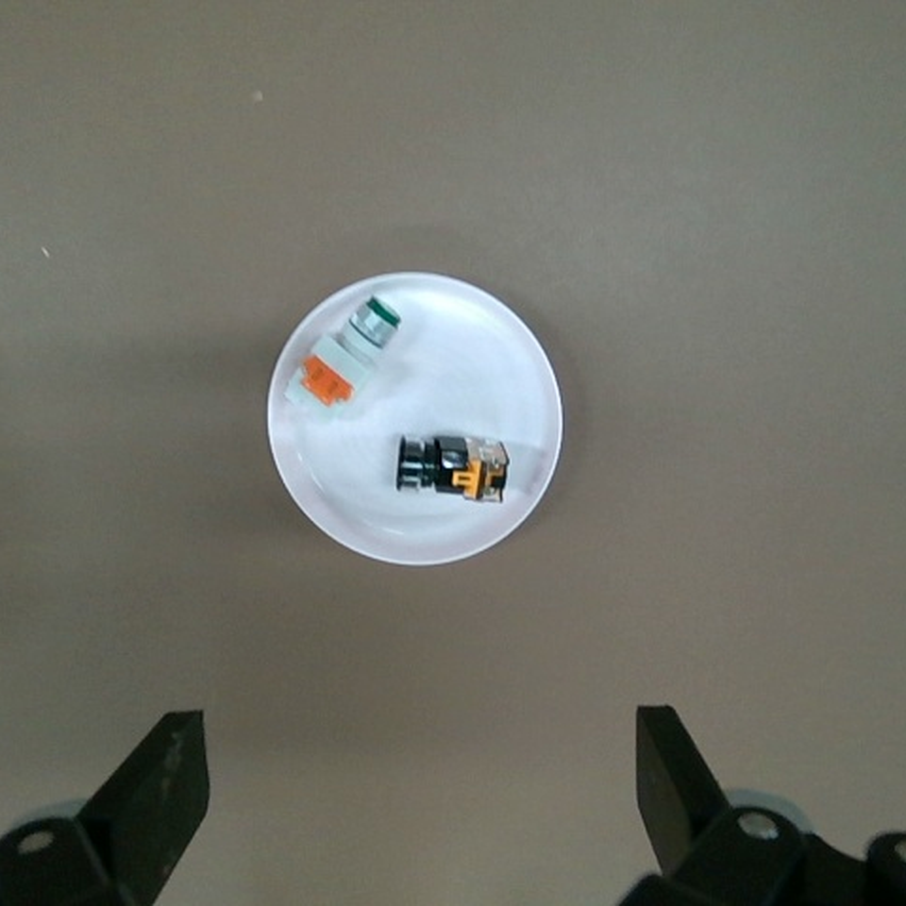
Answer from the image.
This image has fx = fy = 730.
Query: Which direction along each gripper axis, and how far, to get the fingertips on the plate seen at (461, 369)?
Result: right: 0.9 cm / up: 7.9 cm / forward: 31.0 cm
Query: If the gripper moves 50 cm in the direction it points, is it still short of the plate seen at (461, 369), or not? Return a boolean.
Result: false
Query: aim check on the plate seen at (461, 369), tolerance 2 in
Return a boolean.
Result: false
